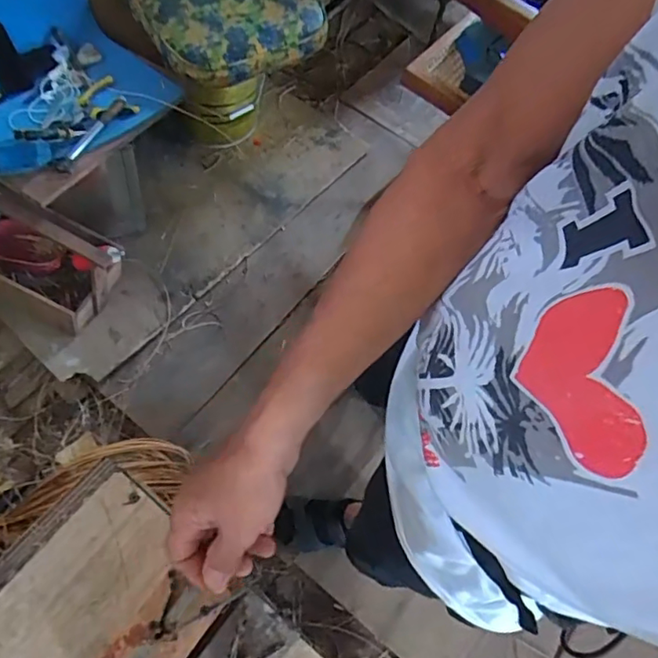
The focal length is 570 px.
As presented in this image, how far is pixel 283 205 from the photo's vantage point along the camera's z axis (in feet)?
5.320

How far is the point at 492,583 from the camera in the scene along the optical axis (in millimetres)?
469

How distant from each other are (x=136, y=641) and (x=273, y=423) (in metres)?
0.225

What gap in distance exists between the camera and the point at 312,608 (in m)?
1.237

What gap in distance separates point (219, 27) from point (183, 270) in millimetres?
611

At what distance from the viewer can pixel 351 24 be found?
1.865 m

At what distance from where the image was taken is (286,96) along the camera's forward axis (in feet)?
5.764

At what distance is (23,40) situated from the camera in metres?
1.320

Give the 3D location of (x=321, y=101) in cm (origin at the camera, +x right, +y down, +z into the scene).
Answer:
(-2.8, -73.6, 182.0)

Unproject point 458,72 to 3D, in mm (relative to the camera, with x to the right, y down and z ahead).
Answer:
(289, -582, 1297)

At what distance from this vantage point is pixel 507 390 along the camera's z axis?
0.317m

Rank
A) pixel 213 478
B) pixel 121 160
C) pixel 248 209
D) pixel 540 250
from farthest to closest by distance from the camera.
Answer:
pixel 248 209, pixel 121 160, pixel 213 478, pixel 540 250

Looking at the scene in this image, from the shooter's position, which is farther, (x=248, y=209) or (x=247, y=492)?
(x=248, y=209)

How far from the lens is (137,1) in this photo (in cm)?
132.9

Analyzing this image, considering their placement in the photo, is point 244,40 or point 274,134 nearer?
point 244,40

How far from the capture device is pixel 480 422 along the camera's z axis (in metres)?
0.346

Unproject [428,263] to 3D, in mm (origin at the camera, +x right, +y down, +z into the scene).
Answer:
(66, -45, 389)

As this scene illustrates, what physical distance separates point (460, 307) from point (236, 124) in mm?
1446

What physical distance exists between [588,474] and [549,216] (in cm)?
13.8

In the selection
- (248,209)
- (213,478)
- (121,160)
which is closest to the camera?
(213,478)

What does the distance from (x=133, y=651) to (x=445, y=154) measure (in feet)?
1.454

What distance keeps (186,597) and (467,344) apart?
0.315 meters
